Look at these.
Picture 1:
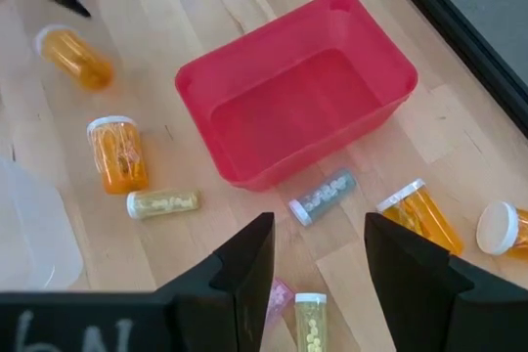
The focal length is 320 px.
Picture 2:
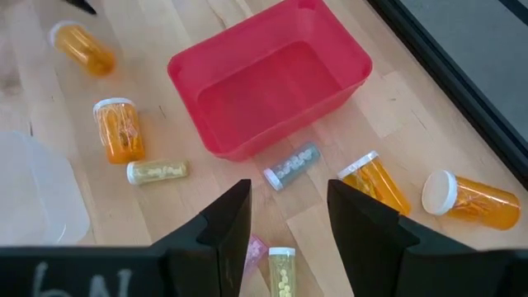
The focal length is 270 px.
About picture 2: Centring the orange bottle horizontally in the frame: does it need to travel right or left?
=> right
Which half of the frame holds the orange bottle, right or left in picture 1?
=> left
